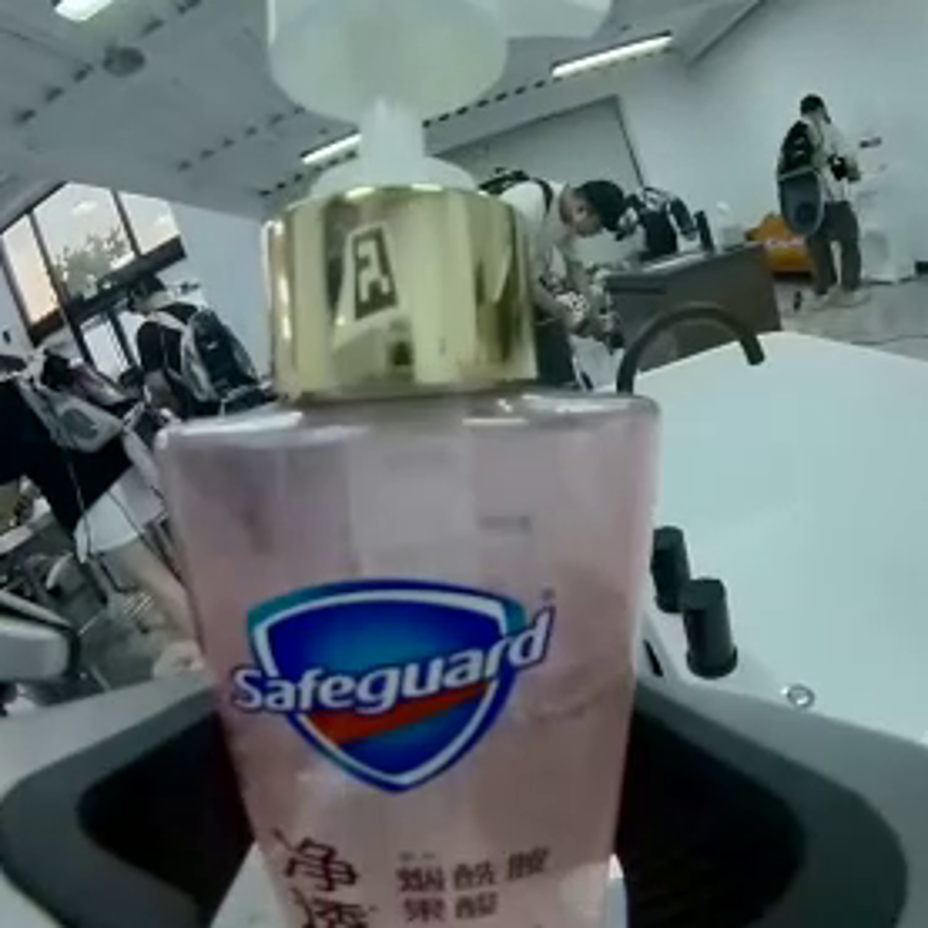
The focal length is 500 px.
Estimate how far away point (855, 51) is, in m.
2.691
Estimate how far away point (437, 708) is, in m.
0.069
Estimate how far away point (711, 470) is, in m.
0.731
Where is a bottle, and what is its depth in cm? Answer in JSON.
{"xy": [417, 554], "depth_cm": 6.6}
